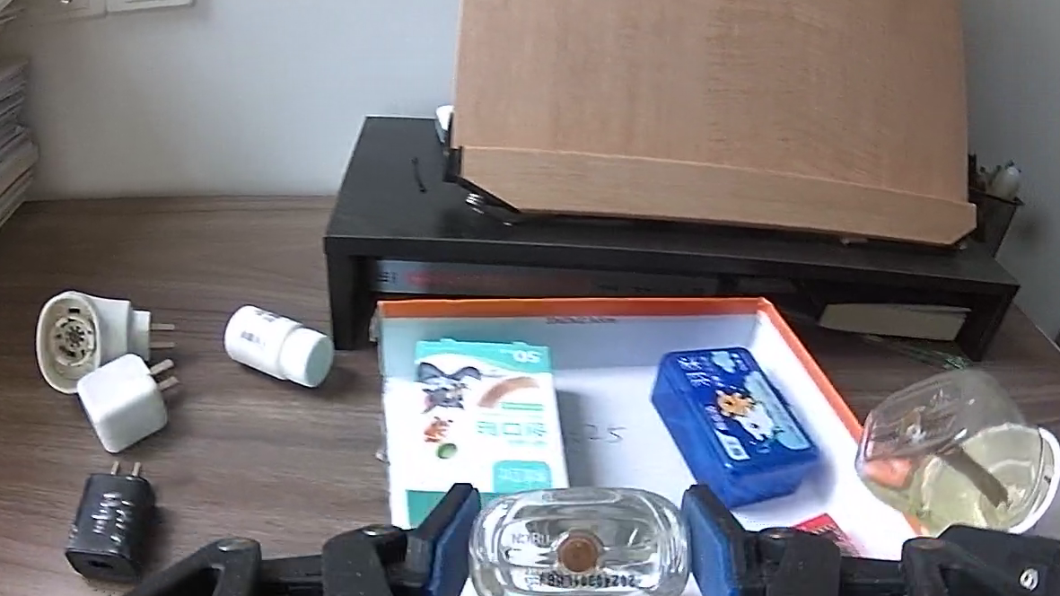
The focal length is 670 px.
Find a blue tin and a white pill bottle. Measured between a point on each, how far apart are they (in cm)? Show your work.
Blue tin: at (737, 433), depth ≈ 32.3 cm
White pill bottle: at (263, 339), depth ≈ 33.2 cm
Gap in the image plane ≈ 25.2 cm
Depth gap = 33.2 − 32.3 = 0.9 cm
Distance = √(gap in the image plane² + depth gap²) = √(25.2² + 0.9²) = 25.2 cm
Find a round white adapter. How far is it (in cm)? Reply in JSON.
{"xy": [83, 331], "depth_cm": 29.6}
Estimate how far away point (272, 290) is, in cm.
41.3
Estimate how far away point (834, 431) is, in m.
0.335
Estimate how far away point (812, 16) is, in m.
0.404
